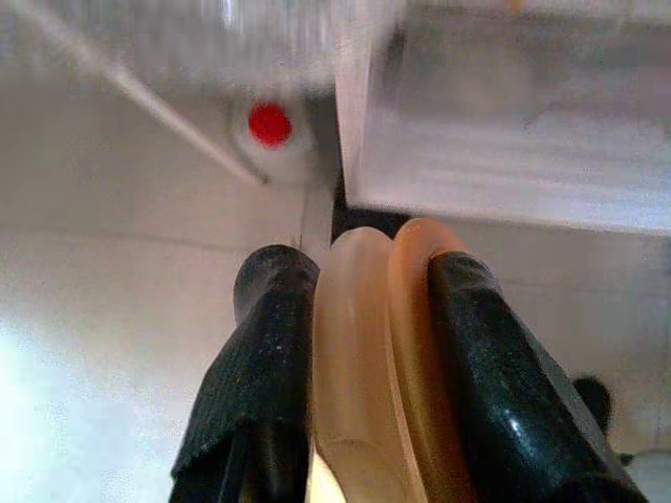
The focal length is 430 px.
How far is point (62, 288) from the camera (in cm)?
72.6
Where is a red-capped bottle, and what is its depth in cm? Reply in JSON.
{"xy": [272, 123], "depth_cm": 47.1}
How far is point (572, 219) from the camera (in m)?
0.59
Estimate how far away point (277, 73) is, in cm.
16.9
